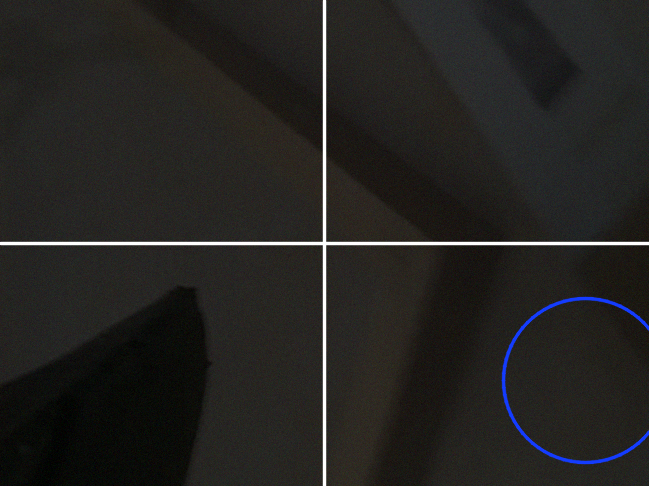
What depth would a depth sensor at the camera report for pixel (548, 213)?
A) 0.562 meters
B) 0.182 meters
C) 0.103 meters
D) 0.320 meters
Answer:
B) 0.182 meters
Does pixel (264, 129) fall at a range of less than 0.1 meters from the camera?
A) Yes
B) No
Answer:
B) No
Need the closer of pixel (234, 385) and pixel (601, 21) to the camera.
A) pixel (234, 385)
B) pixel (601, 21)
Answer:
B) pixel (601, 21)
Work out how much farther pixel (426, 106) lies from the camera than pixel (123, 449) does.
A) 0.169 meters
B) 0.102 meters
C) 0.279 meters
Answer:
B) 0.102 meters
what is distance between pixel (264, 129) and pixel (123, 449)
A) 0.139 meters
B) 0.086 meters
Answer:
A) 0.139 meters
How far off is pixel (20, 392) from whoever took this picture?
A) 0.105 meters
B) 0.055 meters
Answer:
A) 0.105 meters
